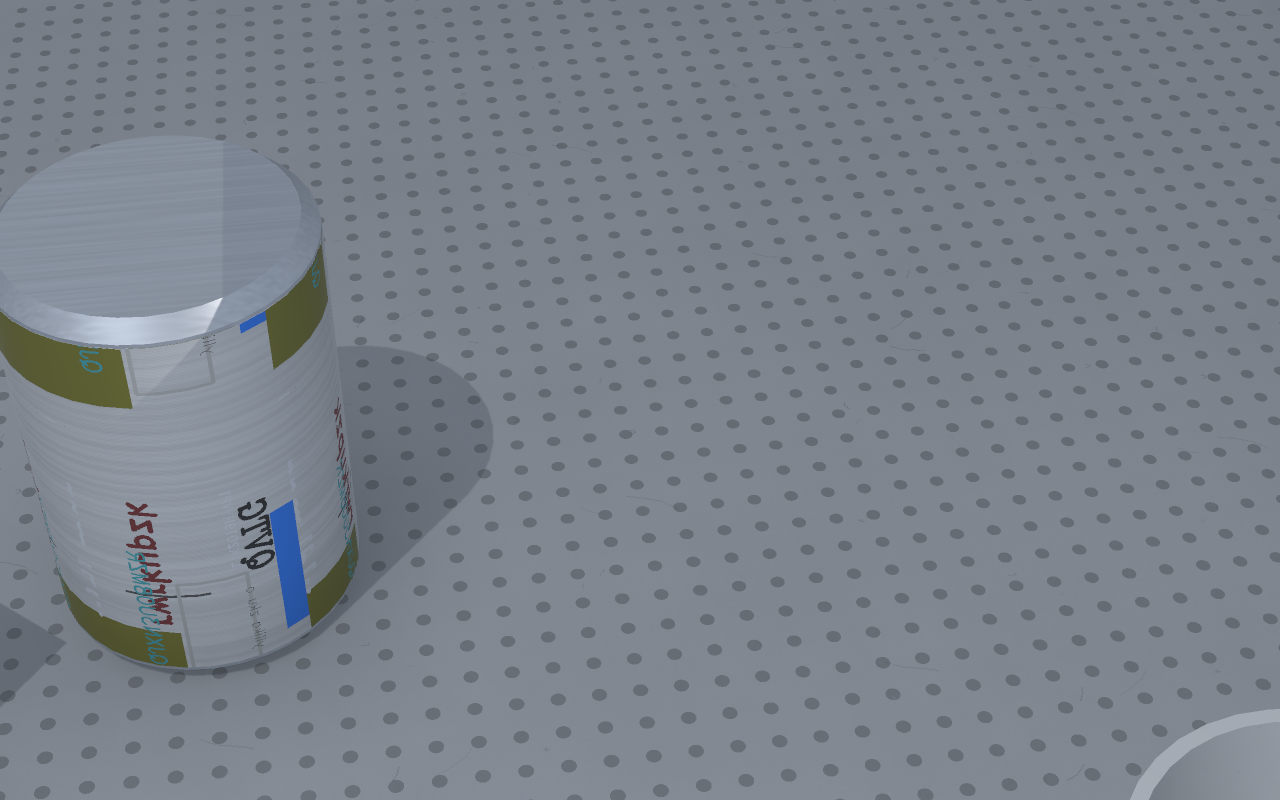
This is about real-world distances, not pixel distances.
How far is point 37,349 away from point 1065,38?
0.415 metres

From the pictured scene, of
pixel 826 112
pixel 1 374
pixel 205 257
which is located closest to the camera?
pixel 205 257

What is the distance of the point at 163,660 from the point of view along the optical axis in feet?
1.546

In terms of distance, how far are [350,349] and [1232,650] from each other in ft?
0.837

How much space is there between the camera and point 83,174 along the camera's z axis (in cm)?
44.2

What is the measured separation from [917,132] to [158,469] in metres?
0.316

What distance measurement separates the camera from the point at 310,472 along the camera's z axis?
0.454 m

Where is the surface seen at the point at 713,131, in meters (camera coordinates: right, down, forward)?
(0.024, -0.089, 0.653)

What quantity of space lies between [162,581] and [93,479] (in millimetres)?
32

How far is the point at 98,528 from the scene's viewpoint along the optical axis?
44.5 cm

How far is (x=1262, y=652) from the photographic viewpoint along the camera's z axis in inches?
19.16

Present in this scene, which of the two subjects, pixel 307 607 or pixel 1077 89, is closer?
pixel 307 607

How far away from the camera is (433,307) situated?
0.582 metres

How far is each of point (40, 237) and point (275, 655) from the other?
120 mm

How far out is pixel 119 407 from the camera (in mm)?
416

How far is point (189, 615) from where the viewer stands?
0.460 m

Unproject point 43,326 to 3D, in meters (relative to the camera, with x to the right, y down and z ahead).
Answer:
(-0.123, -0.015, 0.408)

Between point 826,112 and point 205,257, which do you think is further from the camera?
point 826,112

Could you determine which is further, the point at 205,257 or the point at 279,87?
the point at 279,87

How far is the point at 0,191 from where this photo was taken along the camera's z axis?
2.042ft

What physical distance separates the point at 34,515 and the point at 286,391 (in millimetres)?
120

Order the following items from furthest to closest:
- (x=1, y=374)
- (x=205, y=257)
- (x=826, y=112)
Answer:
(x=826, y=112), (x=1, y=374), (x=205, y=257)

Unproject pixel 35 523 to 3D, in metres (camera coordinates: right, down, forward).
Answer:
(-0.158, 0.032, 0.514)
